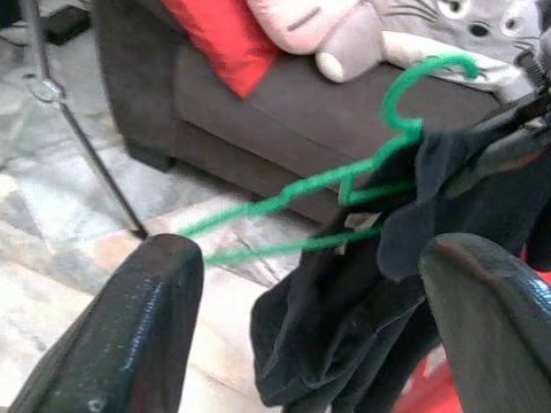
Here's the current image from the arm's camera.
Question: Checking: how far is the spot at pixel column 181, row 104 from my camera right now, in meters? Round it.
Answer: Approx. 1.02m

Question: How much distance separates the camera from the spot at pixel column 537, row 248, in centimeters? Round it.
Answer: Approx. 49cm

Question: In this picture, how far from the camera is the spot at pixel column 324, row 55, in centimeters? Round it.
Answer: Approx. 88cm

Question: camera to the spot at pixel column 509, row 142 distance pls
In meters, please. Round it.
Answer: Approx. 0.31m

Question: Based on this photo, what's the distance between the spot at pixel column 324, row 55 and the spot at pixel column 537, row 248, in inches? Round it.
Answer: Approx. 21in

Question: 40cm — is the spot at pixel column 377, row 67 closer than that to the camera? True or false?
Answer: False

